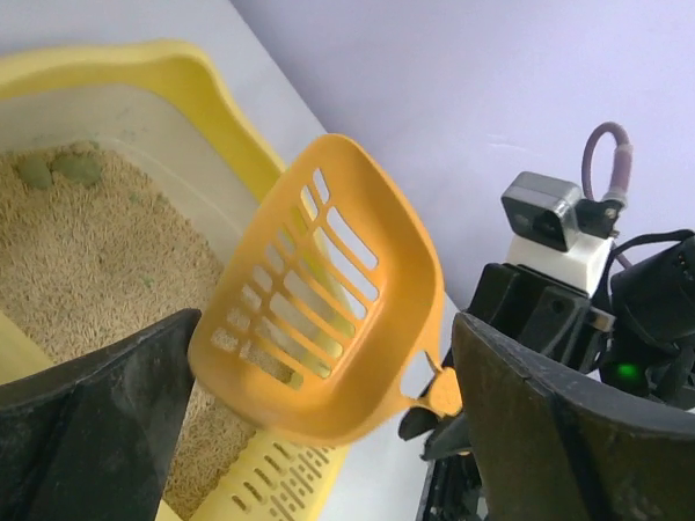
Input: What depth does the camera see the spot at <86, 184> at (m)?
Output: 0.356 m
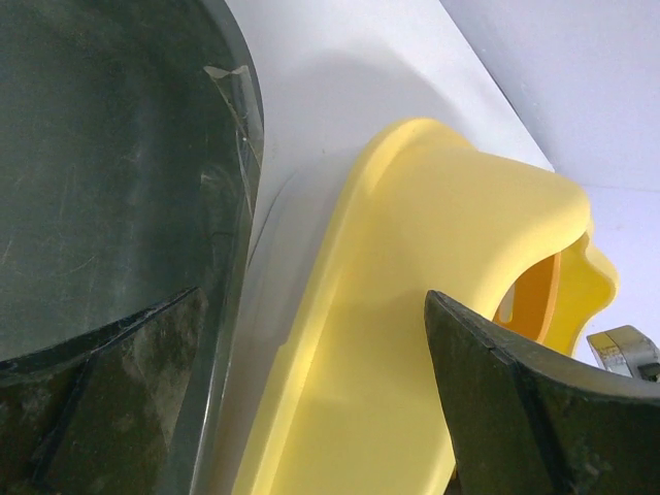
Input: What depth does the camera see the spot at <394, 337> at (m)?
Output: 0.162 m
